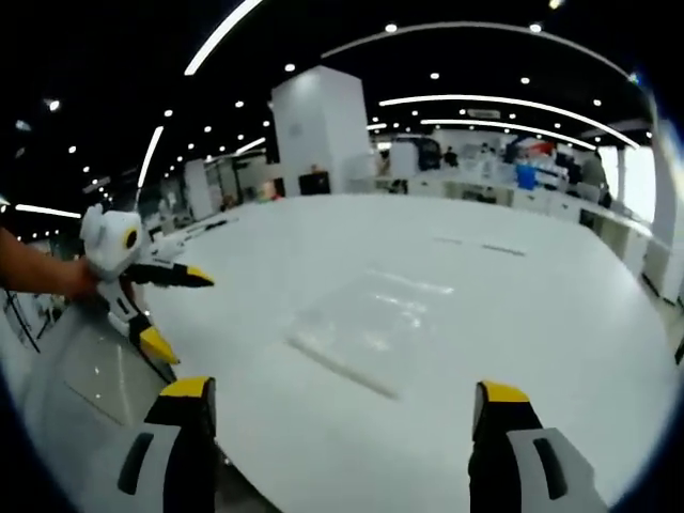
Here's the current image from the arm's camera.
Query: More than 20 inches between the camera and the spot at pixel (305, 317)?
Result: nope
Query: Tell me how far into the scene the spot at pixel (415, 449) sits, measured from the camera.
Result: about 5.3 inches
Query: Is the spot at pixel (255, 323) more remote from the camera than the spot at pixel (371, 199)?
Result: nope
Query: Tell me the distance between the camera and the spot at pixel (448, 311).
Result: about 10.6 inches
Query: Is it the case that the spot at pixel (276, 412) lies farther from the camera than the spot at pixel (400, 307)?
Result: nope
